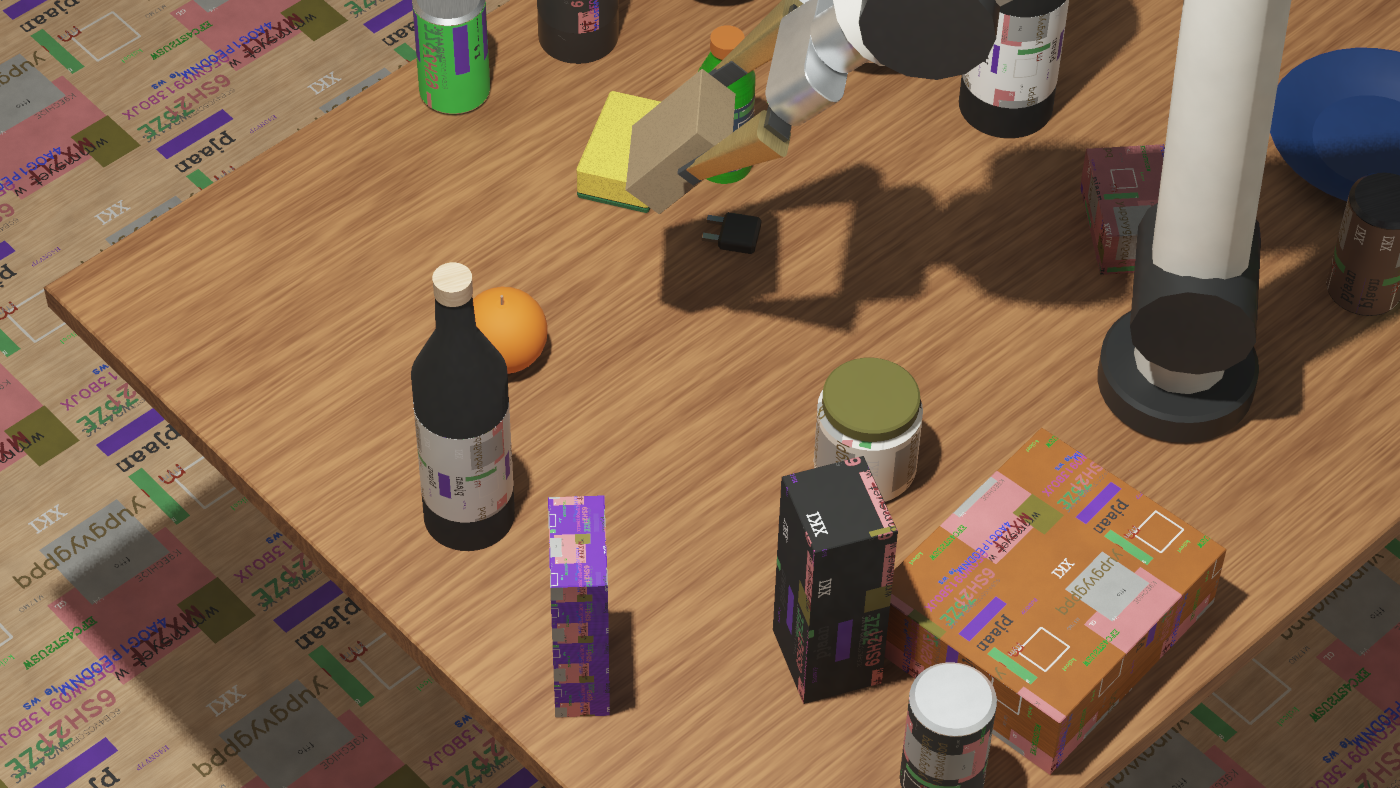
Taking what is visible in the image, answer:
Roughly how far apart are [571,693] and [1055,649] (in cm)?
38.0

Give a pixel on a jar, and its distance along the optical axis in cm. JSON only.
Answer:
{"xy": [871, 421], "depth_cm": 255.6}

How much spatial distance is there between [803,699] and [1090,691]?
23.1cm

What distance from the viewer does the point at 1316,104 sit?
2.92m

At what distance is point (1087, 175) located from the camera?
2819 millimetres

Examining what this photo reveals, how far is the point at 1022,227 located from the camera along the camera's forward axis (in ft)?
9.27

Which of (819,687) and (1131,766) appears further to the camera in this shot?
(1131,766)

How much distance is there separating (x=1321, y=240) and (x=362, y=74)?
63.14 inches

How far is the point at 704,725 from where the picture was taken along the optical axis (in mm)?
2487

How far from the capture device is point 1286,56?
296.6 cm

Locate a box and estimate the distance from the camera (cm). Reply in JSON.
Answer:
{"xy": [1119, 200], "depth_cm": 277.7}

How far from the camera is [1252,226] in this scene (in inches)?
99.65

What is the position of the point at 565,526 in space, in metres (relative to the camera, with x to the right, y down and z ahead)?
(-0.102, 0.101, 2.385)

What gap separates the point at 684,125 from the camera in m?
2.53

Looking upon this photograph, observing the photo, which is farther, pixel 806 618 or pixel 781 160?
pixel 781 160

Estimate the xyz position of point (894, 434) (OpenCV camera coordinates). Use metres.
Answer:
(0.159, 0.033, 2.558)

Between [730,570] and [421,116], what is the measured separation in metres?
0.58

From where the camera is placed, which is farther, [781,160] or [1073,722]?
[781,160]

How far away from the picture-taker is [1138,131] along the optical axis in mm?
2902
